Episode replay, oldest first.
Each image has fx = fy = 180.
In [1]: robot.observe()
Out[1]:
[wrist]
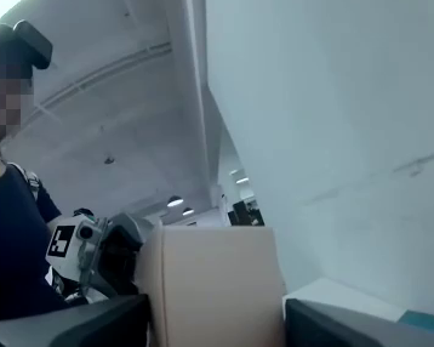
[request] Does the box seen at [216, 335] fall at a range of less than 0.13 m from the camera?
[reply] yes
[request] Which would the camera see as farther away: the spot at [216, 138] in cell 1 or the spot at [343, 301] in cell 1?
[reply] the spot at [216, 138] in cell 1
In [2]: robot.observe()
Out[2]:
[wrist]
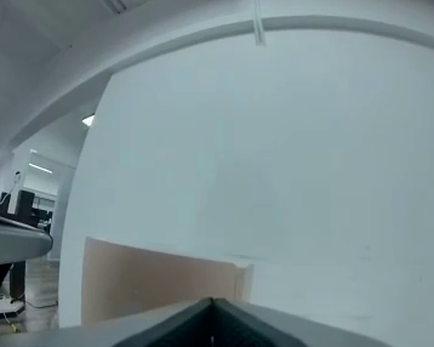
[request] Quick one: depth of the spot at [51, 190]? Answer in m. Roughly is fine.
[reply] approx. 3.8 m
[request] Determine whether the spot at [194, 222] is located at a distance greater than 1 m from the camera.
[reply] no
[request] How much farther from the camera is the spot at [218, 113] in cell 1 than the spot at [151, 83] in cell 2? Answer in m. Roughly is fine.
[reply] 1.0 m
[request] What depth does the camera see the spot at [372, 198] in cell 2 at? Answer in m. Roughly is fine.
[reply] approx. 0.4 m
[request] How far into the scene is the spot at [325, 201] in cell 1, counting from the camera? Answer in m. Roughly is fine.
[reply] approx. 0.5 m
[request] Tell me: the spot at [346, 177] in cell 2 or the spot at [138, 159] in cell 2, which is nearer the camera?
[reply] the spot at [346, 177] in cell 2
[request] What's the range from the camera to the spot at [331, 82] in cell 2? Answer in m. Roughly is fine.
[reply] approx. 0.6 m
